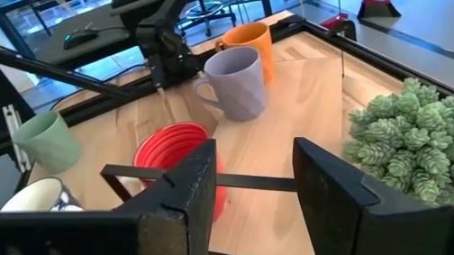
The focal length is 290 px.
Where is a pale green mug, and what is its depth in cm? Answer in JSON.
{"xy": [44, 139], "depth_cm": 52.5}
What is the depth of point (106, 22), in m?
1.120
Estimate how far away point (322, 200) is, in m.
0.079
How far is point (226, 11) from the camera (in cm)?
342.6
